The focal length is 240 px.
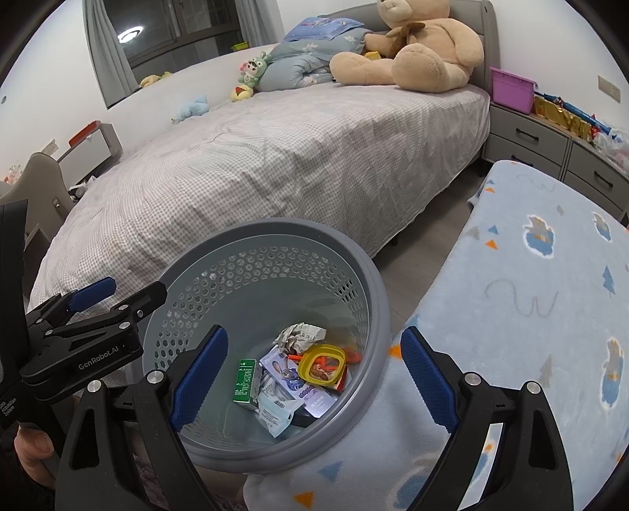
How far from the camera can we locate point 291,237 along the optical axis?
279mm

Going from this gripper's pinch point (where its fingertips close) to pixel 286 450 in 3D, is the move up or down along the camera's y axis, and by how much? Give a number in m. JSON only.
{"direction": "down", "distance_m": 0.076}

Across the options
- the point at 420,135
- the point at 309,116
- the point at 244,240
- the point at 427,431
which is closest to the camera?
the point at 427,431

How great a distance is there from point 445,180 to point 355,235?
1.584 feet

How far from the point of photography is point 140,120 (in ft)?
3.56

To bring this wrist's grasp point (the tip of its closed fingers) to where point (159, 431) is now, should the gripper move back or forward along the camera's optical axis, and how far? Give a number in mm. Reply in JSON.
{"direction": "back", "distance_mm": 86}

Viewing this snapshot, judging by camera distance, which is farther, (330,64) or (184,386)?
(330,64)

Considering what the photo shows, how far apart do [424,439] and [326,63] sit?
152.5 centimetres

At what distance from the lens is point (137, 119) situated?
1.06m

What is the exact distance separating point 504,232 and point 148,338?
1.431ft

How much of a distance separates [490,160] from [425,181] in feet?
2.31

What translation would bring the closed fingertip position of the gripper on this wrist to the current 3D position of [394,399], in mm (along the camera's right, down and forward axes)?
(56, 61, 18)

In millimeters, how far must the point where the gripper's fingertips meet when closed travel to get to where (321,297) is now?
190

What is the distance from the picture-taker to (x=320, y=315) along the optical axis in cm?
34.9

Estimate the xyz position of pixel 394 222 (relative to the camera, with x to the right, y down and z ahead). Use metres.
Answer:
(0.232, -0.119, 0.670)

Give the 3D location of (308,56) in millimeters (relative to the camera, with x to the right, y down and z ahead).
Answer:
(-38, -1145, 971)

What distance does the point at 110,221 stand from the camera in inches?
12.32

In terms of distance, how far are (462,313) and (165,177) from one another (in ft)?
1.67

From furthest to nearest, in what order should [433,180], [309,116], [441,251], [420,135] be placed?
[441,251] > [433,180] > [420,135] > [309,116]

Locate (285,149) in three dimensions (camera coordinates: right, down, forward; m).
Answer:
(-0.050, -0.190, 0.373)

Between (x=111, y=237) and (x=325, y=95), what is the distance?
73.9 centimetres

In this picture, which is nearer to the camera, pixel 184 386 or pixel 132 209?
pixel 184 386

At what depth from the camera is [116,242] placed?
0.898 feet

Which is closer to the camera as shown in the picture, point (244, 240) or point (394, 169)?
point (244, 240)

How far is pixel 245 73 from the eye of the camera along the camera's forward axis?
3.817ft

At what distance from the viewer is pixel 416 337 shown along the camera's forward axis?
0.321 feet

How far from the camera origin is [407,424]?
13.2 centimetres
